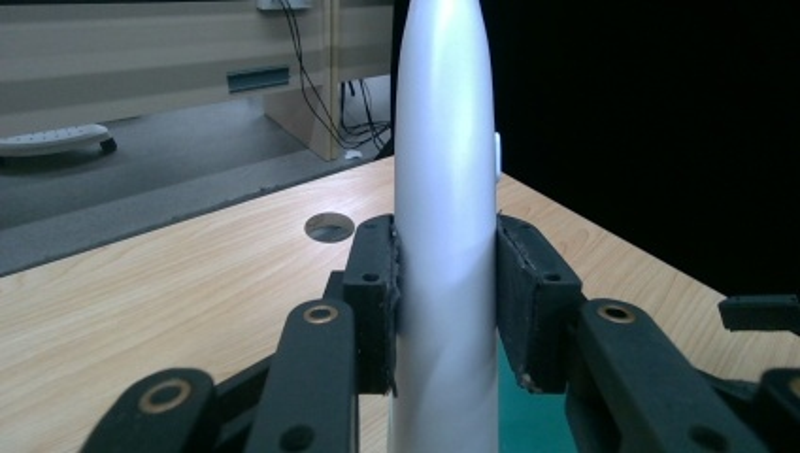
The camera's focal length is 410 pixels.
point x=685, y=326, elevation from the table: 0cm.
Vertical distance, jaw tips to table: 18cm.
